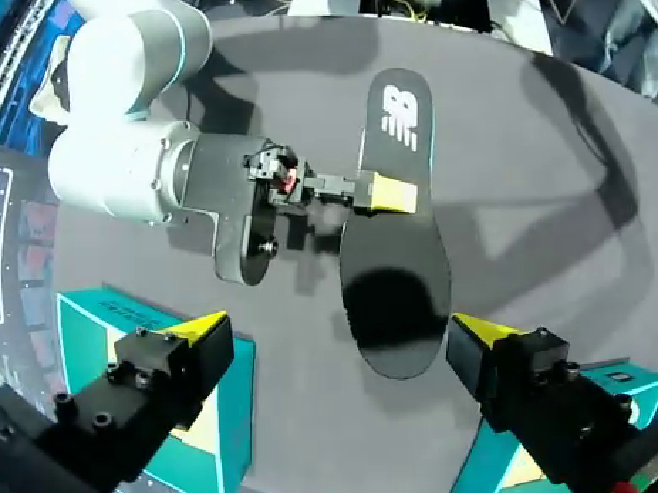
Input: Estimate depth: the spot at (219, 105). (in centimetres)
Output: 48.3
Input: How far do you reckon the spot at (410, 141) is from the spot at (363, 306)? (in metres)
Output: 0.137
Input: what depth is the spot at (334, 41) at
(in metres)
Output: 0.453
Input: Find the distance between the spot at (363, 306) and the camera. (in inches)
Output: 9.0
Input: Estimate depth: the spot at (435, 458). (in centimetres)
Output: 42.9
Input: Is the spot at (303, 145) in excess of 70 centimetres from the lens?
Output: No
